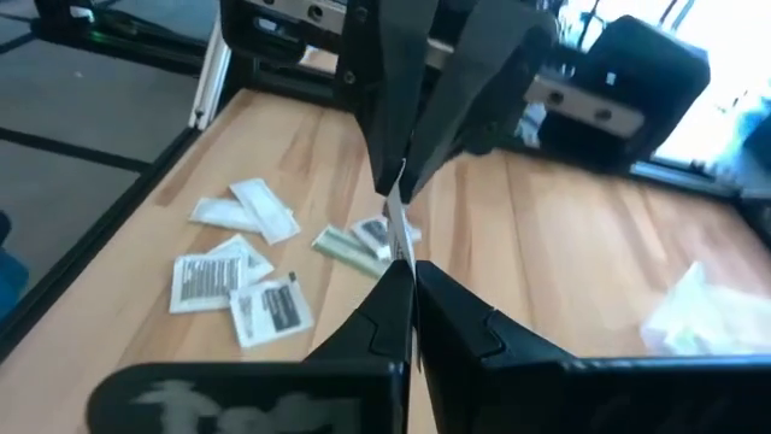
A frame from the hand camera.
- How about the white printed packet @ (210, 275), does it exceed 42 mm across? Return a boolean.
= true
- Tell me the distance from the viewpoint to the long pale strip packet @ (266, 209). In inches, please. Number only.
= 15
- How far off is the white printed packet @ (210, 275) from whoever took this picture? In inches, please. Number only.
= 12
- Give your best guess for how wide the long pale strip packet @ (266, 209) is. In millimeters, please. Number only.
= 33
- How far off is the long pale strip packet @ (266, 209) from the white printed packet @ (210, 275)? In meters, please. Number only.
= 0.09
